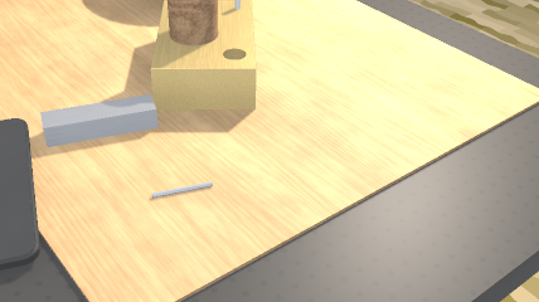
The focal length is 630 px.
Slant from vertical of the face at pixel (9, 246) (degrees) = 90
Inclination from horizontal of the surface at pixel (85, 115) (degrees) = 2
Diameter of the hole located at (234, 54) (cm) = 2
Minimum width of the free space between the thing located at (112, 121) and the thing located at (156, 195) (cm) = 8
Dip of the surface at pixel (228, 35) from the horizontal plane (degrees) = 0
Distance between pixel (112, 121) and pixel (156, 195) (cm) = 9
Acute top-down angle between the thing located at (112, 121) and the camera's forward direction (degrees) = 68
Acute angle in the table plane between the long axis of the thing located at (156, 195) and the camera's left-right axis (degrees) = 20
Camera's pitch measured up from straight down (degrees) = 53
